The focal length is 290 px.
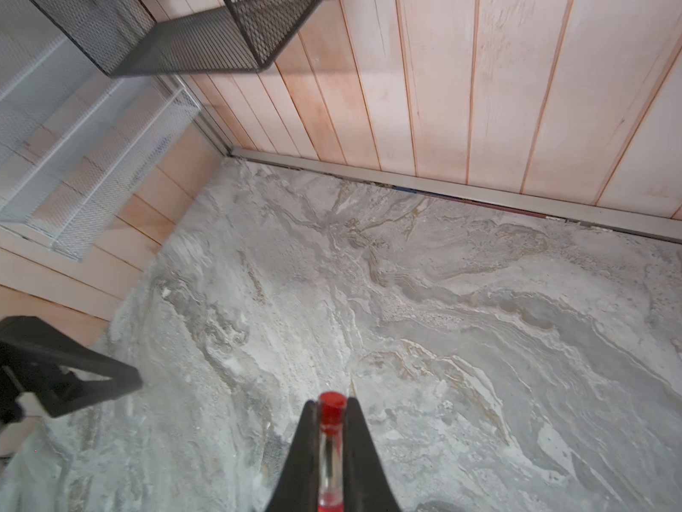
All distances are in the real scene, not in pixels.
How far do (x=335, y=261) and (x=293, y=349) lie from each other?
12.9 centimetres

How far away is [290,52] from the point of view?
0.412 metres

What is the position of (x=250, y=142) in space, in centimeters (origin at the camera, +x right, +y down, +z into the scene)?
(-20.2, -23.5, 62.2)

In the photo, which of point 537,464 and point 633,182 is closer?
point 537,464

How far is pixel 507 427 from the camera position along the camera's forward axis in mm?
273

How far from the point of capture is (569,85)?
277 millimetres

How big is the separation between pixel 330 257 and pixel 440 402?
0.224 meters

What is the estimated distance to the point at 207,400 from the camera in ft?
1.295

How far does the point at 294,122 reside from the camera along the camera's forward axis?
1.700 feet

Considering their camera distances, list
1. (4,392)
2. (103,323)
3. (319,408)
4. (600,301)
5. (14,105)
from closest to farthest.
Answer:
(319,408), (4,392), (600,301), (14,105), (103,323)

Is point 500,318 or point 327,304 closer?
point 500,318

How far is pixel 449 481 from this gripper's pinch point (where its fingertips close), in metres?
0.250

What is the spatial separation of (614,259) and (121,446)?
26.12 inches

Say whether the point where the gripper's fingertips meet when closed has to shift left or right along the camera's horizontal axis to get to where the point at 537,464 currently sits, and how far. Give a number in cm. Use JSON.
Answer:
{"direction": "right", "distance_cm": 17.3}

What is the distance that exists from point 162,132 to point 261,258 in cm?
30.1

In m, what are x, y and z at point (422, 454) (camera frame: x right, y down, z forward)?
(0.079, 0.183, 0.286)

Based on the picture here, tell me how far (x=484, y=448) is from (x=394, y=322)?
0.457ft

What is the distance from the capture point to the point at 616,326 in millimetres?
278

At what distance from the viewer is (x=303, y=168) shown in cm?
54.2

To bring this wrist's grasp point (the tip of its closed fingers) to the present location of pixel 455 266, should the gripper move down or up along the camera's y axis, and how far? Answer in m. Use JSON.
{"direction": "up", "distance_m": 0.038}

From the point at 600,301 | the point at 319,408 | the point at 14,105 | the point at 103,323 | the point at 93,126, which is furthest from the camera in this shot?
the point at 103,323

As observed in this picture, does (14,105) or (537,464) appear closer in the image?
(537,464)

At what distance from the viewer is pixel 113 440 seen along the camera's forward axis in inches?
16.50

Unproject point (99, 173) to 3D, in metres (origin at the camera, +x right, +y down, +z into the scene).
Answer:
(-0.414, -0.131, 0.472)

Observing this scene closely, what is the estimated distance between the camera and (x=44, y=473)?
0.435 m

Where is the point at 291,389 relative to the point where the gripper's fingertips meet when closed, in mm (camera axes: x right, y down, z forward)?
(-61, 107, 264)

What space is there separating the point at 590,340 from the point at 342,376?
252mm
